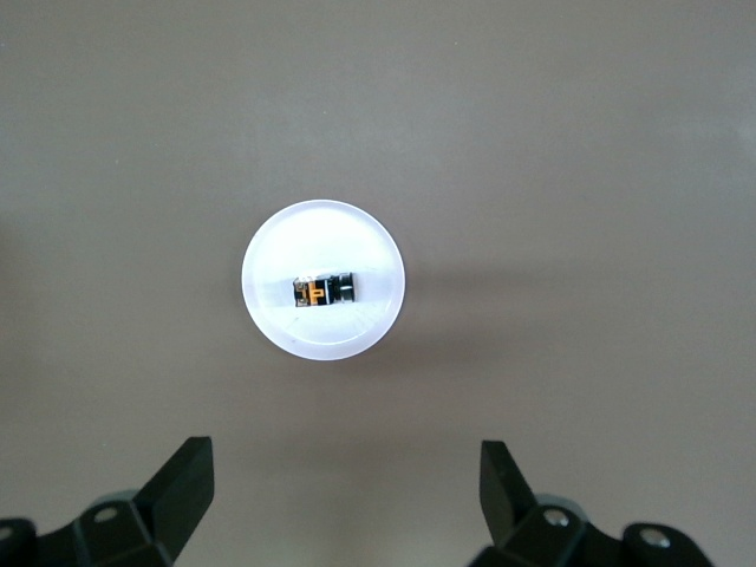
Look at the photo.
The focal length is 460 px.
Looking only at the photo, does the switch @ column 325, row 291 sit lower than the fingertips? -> No.
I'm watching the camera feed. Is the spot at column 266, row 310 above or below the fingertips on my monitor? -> Above.
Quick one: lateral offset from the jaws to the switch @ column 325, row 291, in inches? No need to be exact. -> 2 inches left.
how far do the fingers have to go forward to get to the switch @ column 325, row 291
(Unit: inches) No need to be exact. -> About 14 inches.
